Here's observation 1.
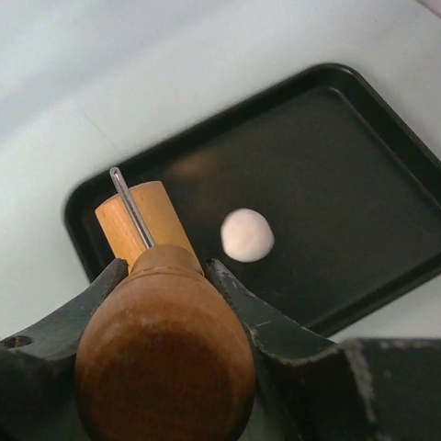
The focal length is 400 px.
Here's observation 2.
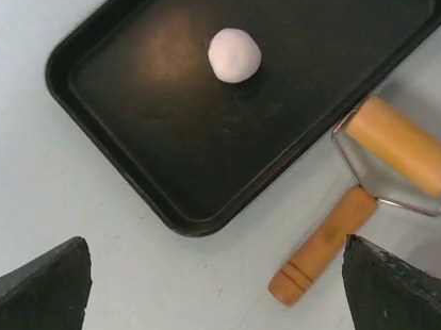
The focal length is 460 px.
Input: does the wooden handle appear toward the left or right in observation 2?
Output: right
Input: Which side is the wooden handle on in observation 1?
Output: left
